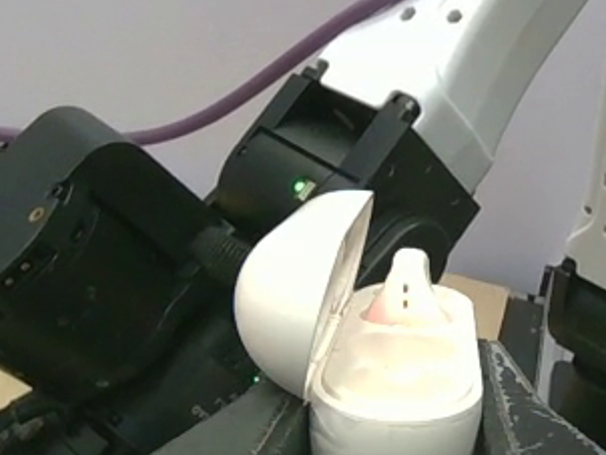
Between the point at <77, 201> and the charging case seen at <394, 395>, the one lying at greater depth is the point at <77, 201>.
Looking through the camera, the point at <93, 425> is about two hundred forty-two millimetres away.
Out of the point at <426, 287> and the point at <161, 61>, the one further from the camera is the point at <161, 61>.
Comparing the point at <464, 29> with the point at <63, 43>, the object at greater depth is the point at <63, 43>.
